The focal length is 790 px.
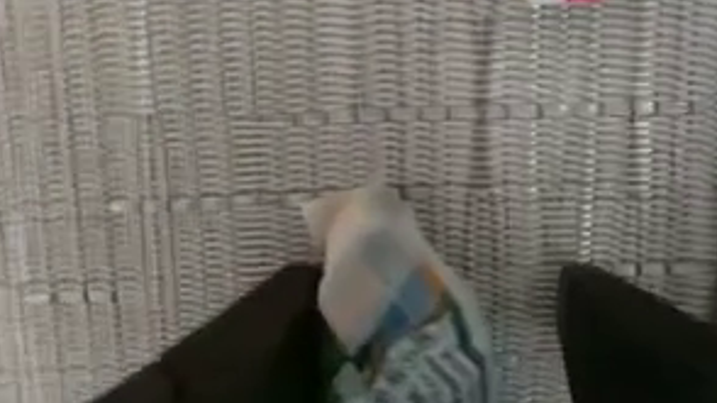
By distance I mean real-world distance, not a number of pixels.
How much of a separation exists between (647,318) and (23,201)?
0.080 m

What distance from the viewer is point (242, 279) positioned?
0.110 metres

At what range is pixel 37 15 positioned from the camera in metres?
0.100

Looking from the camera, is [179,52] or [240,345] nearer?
[240,345]

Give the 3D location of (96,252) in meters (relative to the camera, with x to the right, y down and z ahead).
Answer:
(-0.036, 0.007, 0.108)

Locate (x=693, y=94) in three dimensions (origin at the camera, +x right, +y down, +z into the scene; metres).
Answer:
(0.045, -0.015, 0.107)

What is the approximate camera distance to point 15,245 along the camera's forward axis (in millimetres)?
107

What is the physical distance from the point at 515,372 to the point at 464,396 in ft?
0.079

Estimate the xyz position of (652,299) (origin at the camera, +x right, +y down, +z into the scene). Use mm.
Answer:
(35, 11, 94)

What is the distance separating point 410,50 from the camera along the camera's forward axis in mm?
102

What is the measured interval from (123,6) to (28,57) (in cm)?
1.4

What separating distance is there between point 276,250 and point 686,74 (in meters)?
0.060

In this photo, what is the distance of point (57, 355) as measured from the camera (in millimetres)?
112

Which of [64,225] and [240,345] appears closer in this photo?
[240,345]

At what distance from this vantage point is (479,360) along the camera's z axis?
94 mm

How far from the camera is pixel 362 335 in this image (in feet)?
0.296

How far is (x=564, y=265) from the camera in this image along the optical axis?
0.110m

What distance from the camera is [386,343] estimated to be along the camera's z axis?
90mm

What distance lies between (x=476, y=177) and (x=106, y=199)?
0.050 meters
